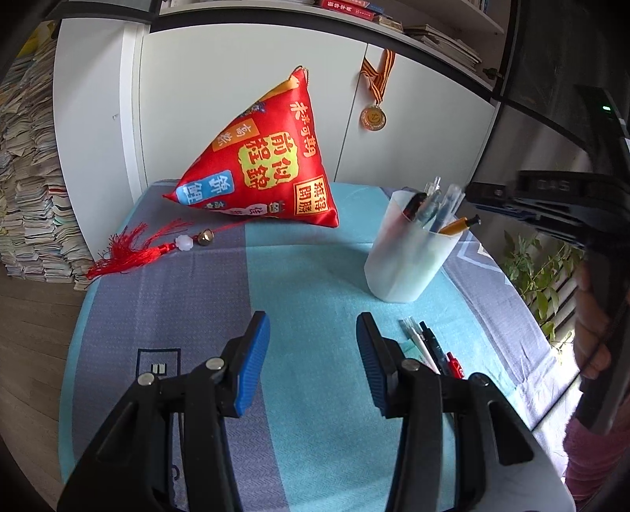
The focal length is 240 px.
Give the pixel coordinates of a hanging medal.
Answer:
(373, 116)

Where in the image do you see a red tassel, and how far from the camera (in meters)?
[130, 252], 0.207 meters

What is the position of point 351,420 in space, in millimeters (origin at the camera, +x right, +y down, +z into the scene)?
(26, 119, 147)

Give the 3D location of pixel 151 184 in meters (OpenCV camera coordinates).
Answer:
(-0.277, -0.121, 0.324)

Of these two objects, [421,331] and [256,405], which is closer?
[256,405]

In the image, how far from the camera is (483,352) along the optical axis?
206mm

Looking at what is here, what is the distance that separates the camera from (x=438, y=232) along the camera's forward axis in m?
0.19

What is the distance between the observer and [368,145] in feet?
1.95

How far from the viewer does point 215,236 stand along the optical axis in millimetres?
262

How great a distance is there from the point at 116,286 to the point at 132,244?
6.3 centimetres

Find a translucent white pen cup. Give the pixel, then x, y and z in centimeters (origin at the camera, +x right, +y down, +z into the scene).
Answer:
(410, 256), at (8.1, 0.0, 19.8)

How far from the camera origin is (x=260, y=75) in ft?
1.35

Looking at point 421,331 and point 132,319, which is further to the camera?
point 421,331

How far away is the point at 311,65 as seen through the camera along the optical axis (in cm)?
41.7

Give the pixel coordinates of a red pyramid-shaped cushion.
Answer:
[264,166]

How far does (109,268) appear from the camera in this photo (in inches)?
7.36

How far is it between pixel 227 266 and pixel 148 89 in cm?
49.8

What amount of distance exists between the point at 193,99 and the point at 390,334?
58.1 centimetres

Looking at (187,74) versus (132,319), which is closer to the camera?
(132,319)

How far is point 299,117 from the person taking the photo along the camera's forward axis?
9.15 inches

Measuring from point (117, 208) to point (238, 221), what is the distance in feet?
1.51
